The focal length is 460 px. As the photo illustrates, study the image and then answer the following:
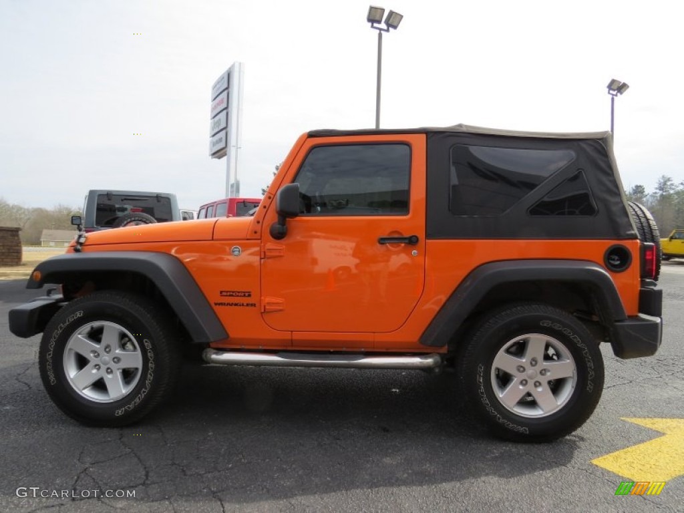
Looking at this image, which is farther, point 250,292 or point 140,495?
point 250,292

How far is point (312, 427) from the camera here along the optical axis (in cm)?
317

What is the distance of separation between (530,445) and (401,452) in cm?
86

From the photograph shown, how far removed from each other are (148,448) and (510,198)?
2833 millimetres

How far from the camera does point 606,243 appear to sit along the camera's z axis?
3.01m

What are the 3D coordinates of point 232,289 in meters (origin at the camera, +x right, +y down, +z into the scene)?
(-0.75, 0.23, 3.15)

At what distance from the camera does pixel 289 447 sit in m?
2.86

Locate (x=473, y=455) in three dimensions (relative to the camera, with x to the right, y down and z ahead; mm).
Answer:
(800, 1216, 2785)

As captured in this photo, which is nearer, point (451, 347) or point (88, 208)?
point (451, 347)

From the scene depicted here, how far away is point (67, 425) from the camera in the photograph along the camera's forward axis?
312 centimetres

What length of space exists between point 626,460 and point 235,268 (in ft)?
8.94

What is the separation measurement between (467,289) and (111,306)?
7.77 feet

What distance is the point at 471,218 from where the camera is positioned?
3055 millimetres

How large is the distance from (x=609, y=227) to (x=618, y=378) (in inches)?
85.6

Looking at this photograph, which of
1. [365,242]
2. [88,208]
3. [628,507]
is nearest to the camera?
[628,507]

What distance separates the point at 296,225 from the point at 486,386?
164 centimetres

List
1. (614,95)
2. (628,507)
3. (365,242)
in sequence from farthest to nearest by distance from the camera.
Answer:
(614,95) → (365,242) → (628,507)

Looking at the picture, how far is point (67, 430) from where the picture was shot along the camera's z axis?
9.98 feet

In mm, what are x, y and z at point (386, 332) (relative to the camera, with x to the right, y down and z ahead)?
(302, 516, 3105)

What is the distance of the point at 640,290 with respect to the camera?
304cm

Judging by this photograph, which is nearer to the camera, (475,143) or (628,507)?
(628,507)

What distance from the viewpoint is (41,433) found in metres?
2.97

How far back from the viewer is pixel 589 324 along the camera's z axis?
132 inches
